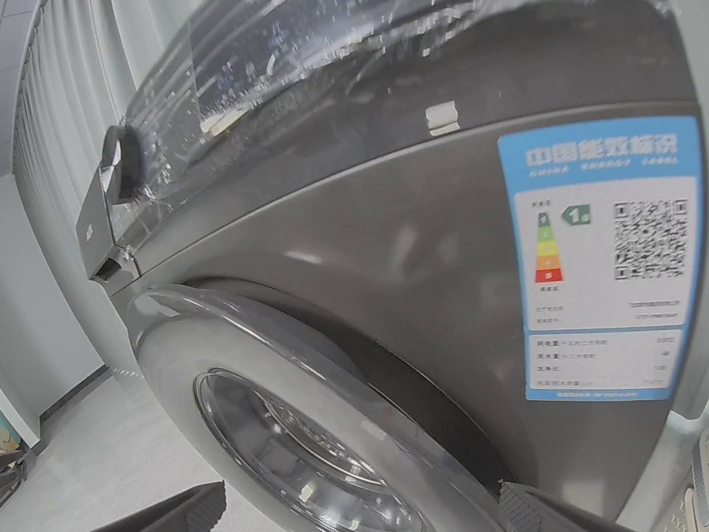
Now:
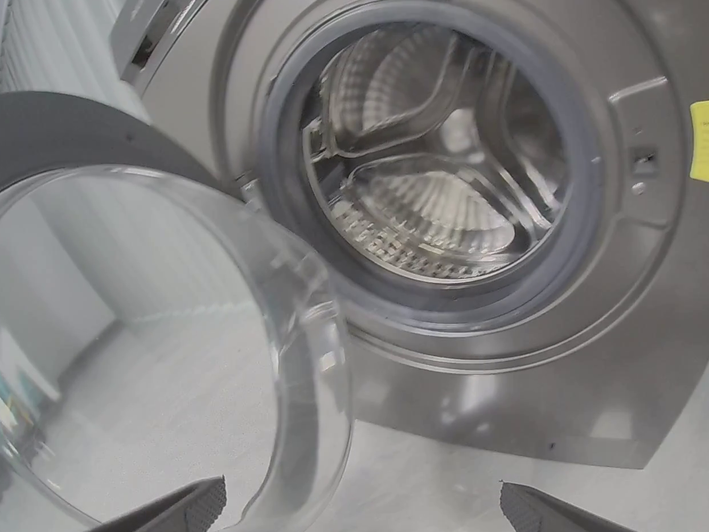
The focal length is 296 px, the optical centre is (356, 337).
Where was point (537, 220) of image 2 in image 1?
hidden
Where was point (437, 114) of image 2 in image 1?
hidden
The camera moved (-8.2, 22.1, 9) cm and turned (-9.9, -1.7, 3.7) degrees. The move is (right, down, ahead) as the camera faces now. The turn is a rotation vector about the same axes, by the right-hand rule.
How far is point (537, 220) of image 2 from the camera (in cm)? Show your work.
Same point in image 1: hidden, so can't triangulate
Estimated depth: about 44.7 cm
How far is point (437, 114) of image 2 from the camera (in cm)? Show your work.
Same point in image 1: hidden, so can't triangulate
Estimated depth: about 40.6 cm
